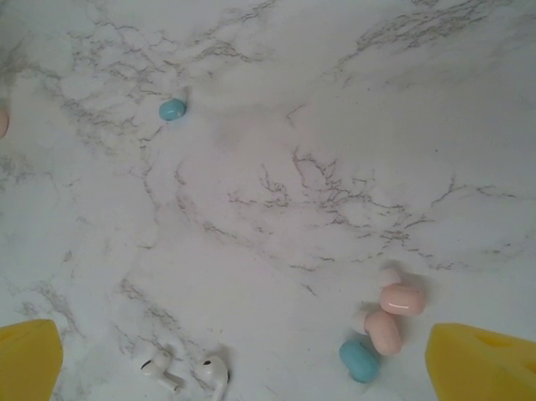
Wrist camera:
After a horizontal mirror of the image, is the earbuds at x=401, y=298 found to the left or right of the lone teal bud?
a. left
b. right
a
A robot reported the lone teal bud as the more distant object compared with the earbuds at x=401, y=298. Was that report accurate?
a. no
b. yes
b
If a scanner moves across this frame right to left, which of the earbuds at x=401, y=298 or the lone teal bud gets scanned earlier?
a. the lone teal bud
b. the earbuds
b
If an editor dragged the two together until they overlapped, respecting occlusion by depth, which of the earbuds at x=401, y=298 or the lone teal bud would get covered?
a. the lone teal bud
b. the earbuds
a
